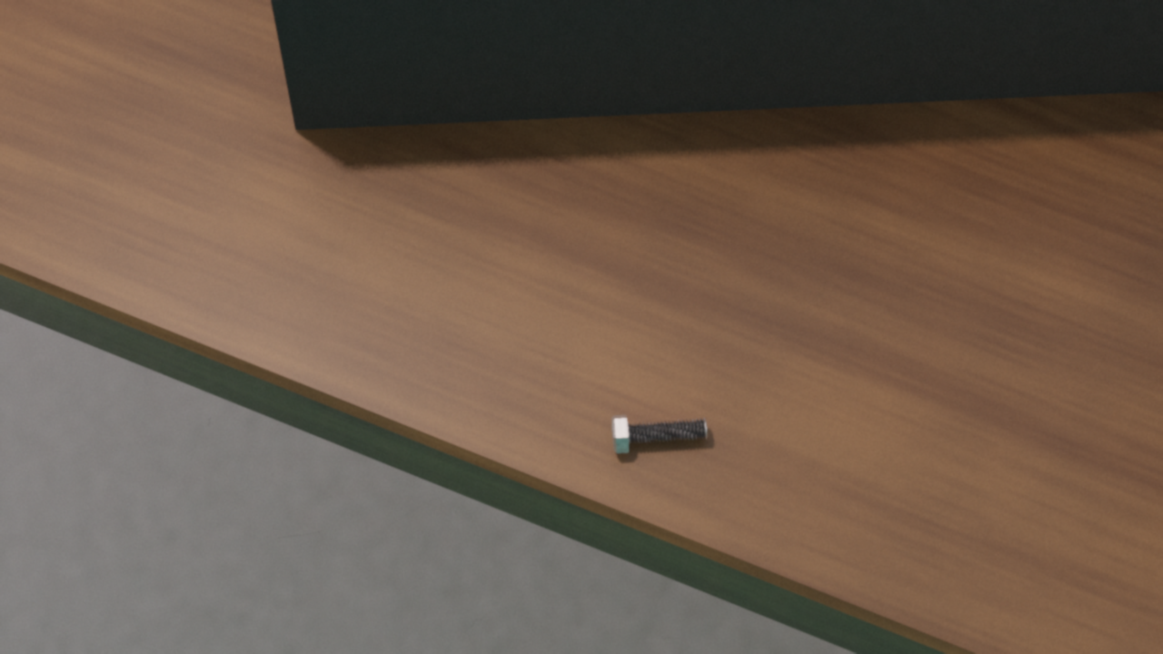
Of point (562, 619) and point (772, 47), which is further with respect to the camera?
point (562, 619)

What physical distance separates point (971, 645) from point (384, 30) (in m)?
0.186

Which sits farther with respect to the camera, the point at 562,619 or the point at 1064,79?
the point at 562,619

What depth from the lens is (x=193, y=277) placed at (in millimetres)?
756

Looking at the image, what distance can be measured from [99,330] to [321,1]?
10.7cm

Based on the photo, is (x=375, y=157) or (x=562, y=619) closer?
(x=375, y=157)

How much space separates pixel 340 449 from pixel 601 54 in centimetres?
66.1

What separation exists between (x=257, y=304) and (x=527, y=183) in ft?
0.224

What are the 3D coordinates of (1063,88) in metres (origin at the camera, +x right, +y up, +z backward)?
(0.112, 0.055, -0.768)

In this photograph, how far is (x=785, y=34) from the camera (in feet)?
2.411

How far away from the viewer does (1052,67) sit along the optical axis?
0.758m

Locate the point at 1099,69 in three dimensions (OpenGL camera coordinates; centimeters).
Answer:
(11.9, 5.9, -76.0)

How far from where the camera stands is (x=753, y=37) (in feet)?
2.413

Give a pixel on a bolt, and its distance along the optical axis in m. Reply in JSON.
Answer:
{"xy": [653, 431], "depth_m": 0.736}

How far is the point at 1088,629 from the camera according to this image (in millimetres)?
726

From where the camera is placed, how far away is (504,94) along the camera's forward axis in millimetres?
757

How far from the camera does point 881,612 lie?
0.727m

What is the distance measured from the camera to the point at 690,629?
4.442 feet
